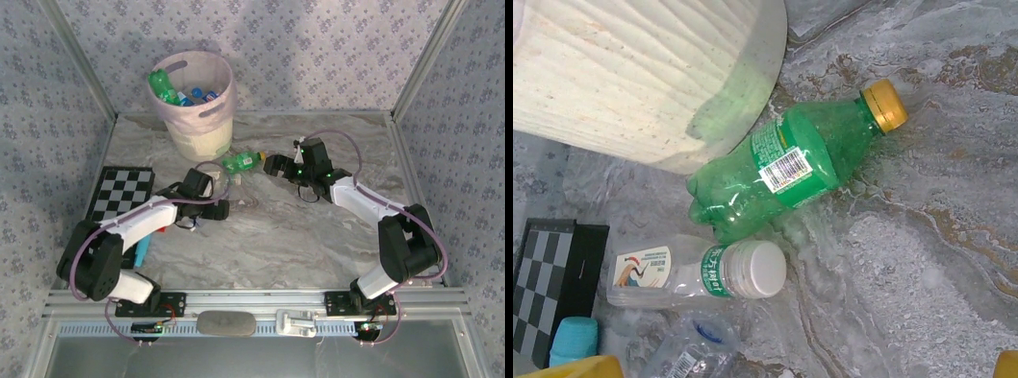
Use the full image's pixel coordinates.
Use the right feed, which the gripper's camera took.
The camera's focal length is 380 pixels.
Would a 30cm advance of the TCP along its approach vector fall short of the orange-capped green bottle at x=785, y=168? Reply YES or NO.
NO

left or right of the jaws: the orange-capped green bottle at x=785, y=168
left

